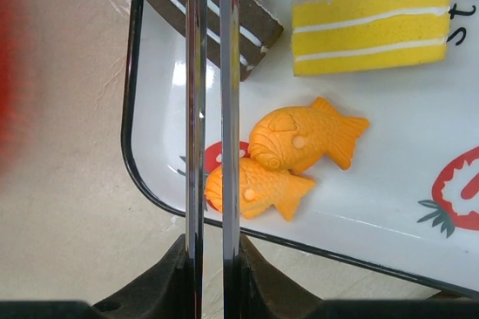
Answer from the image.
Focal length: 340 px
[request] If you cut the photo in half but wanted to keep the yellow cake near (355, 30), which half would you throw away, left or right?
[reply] Left
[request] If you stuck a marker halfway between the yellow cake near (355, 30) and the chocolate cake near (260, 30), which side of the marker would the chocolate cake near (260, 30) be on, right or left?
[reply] Left
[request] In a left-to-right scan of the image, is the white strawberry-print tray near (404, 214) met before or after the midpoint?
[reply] After
